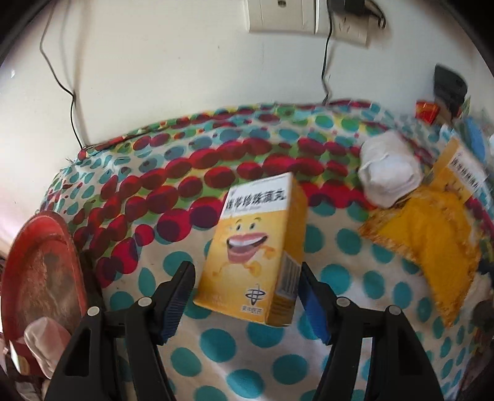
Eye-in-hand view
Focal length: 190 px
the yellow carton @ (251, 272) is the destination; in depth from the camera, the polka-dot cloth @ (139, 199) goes closer
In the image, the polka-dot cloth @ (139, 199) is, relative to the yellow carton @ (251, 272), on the left.
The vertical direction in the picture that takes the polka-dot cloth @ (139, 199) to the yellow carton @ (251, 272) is down.
